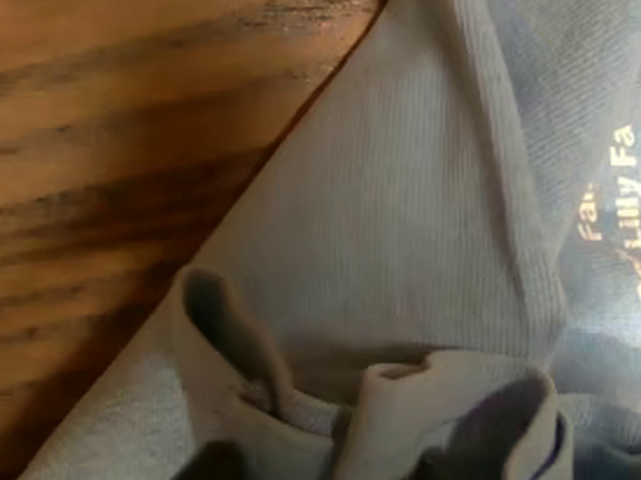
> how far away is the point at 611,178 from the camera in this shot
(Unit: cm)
I'd estimate 13.5cm.
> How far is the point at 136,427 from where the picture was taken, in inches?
Roughly 4.7in.
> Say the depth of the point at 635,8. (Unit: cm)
I'd say 11.6cm.
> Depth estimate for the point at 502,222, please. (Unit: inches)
It's 4.3in away.
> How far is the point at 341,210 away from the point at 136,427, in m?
They're about 0.046m apart.
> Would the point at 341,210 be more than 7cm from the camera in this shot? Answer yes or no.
Yes.
